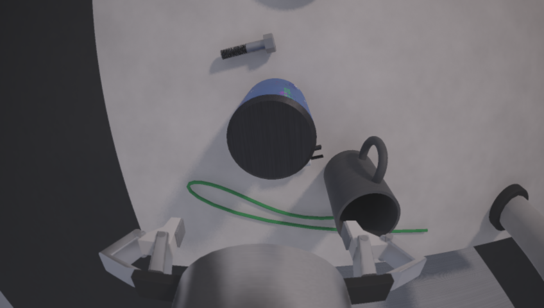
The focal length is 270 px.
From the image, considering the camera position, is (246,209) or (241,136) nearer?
(241,136)

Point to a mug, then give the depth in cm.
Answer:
(358,181), 26.3 cm

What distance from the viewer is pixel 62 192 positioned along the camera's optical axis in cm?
142.1

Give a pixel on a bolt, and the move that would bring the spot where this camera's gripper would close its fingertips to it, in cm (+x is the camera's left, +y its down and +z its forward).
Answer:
(251,47), offset (1.7, -15.8, 12.2)

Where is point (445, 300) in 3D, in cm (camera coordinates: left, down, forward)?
(-45.0, 38.0, 53.8)

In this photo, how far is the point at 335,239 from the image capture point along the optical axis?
1.285 ft

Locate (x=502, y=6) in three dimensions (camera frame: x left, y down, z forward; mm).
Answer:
(-317, -203, 241)

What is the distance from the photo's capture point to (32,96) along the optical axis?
3.842ft

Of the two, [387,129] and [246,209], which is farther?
[246,209]

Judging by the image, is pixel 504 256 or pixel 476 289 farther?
pixel 504 256

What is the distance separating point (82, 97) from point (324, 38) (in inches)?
54.56

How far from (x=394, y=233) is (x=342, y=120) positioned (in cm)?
20.5

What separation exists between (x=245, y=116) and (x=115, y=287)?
7.449 feet

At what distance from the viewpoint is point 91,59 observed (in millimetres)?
1095

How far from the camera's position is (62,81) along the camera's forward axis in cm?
113.6

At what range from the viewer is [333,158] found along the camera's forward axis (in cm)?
33.5

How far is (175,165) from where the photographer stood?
0.355m

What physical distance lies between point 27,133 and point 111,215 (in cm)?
80.1

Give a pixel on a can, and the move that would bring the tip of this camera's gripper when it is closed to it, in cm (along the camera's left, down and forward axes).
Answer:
[272, 131], offset (-0.5, -6.2, 5.9)

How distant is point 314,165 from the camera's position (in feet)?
1.134
